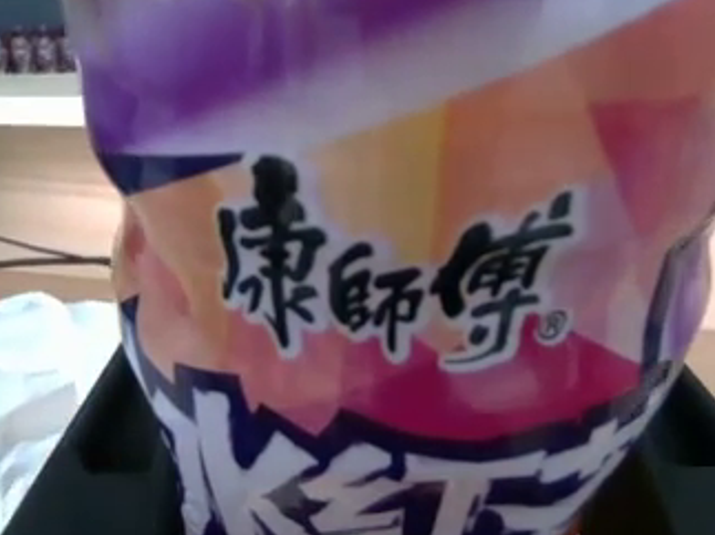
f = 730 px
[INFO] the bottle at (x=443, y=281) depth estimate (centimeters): 5.8
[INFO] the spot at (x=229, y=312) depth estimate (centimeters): 6.2
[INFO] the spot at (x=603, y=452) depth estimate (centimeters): 7.0
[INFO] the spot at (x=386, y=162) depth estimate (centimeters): 5.4
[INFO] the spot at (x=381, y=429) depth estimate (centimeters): 6.4
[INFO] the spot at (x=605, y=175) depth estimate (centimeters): 5.6
